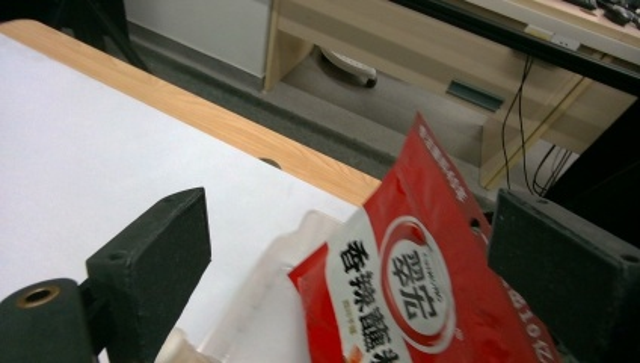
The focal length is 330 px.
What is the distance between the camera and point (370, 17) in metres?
1.261

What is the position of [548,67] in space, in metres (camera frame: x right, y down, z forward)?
(0.791, -0.392, 1.122)

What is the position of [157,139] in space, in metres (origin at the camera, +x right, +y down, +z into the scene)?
(-0.218, -0.056, 0.441)

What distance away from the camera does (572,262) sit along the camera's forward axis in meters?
0.067

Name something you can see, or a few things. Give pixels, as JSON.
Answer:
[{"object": "red sachet", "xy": [423, 289]}]

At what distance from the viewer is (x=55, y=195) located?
0.352m

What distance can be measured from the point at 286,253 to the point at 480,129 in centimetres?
183.7

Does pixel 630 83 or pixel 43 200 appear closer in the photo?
pixel 43 200

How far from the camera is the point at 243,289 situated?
0.324 meters

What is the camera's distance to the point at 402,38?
126.4cm

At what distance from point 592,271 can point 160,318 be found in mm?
89

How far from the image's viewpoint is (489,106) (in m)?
1.293

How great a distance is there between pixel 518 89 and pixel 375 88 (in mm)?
844

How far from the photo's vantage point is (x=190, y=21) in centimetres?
154.7

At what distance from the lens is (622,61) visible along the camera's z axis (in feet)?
3.428

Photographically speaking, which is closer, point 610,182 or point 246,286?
point 246,286

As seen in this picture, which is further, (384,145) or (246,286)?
(384,145)

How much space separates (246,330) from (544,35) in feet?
4.155
